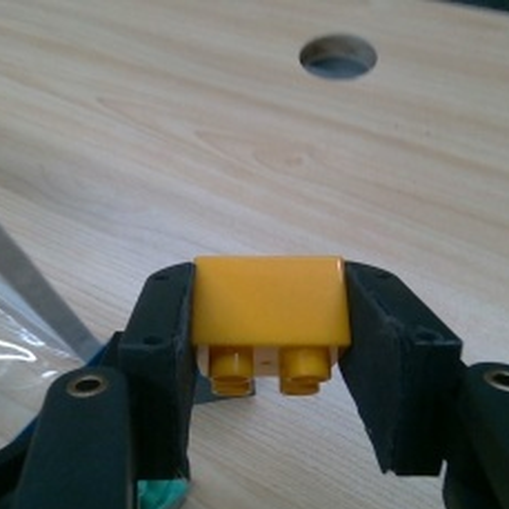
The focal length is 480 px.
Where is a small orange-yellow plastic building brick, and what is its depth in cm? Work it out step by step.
Location: (270, 325)
Opposite edges: (271, 258), (271, 374)
Apparent size = 374 - 258 = 116 px
True size ~ 2.4 cm
Depth = focal length * true size / apparent size = 480 * 2.4 / 116 = 9.9 cm
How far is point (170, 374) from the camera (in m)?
0.072
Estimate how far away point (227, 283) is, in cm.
9.8
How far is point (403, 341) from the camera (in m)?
0.074
